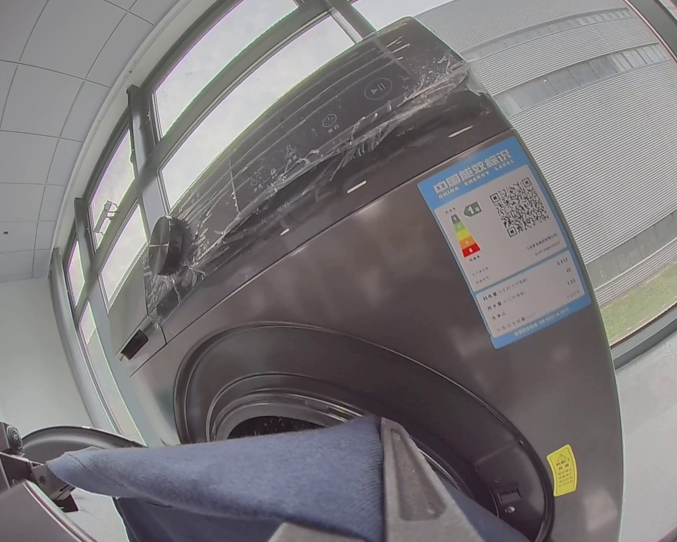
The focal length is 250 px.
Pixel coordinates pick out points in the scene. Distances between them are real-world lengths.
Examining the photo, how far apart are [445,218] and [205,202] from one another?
0.196m

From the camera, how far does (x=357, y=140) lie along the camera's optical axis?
0.145 meters

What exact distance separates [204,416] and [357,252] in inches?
11.10

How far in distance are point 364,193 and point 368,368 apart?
0.116 m

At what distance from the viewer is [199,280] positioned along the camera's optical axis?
21.6 centimetres

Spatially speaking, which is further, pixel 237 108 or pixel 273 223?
pixel 237 108

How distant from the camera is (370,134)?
0.142 m

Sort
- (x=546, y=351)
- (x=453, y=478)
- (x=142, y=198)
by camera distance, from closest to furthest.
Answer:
(x=546, y=351) < (x=453, y=478) < (x=142, y=198)

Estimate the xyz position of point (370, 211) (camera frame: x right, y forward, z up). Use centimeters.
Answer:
(1.9, 15.2, 3.7)

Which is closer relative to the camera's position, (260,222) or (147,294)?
(260,222)

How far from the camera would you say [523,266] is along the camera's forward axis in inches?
4.66

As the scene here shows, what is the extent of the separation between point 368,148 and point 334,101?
0.150 feet

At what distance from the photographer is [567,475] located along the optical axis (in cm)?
10.1

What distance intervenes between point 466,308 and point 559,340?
6.2 cm

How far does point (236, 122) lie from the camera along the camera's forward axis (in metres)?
1.210

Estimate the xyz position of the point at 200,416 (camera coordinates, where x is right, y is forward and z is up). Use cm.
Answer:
(-17.7, 26.8, -17.7)

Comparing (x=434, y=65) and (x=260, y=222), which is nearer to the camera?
(x=434, y=65)

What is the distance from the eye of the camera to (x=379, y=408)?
0.554 ft

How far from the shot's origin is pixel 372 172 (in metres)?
0.149

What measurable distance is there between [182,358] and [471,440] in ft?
0.969

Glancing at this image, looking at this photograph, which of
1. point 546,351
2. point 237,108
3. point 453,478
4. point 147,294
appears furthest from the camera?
point 237,108

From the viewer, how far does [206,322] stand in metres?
0.225

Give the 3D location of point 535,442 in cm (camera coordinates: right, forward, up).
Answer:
(12.9, 11.5, -11.5)
